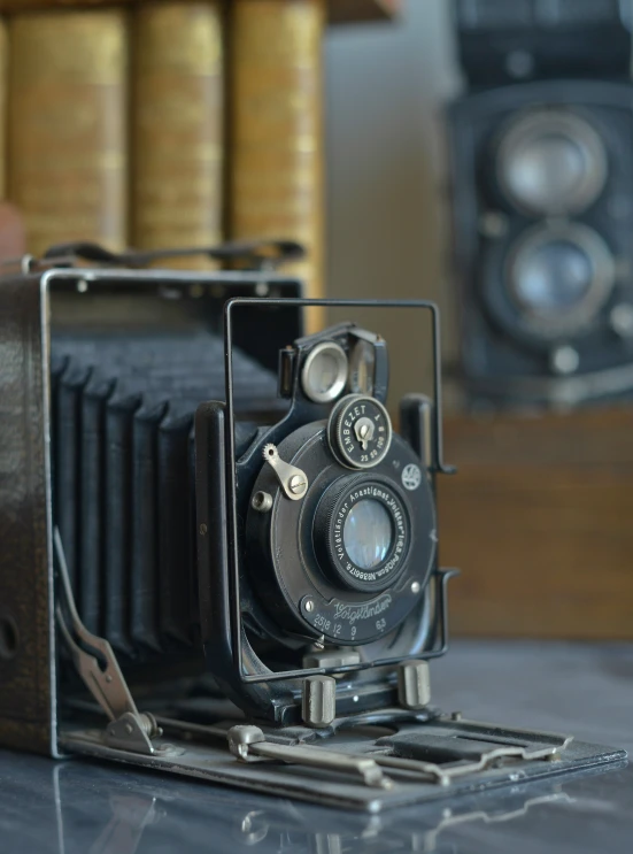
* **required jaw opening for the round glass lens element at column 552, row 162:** 4.0 cm
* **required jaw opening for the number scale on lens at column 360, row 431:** 1.8 cm
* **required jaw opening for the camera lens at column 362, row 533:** 2.9 cm
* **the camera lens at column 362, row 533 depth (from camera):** 56.4 cm
